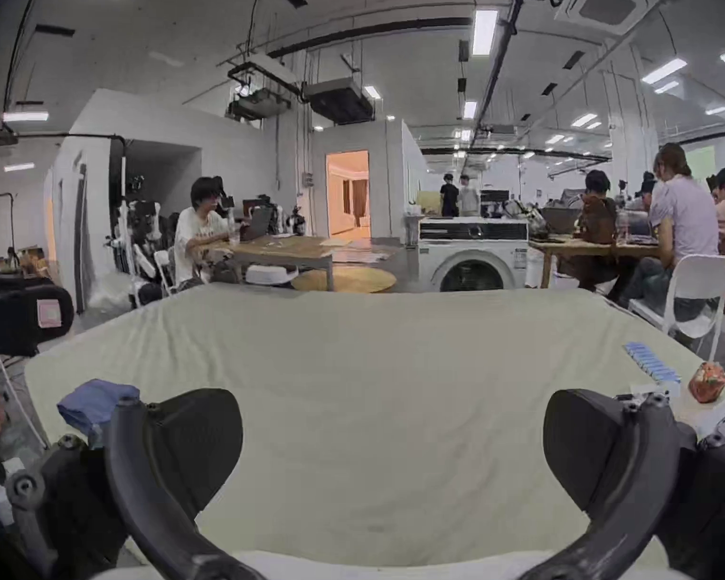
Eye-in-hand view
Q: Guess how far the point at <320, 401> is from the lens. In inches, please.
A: 19.3 in
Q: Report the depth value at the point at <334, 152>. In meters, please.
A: 5.986 m
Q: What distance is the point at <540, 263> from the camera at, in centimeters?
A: 128.3 cm
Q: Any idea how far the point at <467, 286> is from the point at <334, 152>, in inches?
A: 228.9 in
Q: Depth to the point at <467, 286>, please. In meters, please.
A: 1.389 m
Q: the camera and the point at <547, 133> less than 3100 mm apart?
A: no
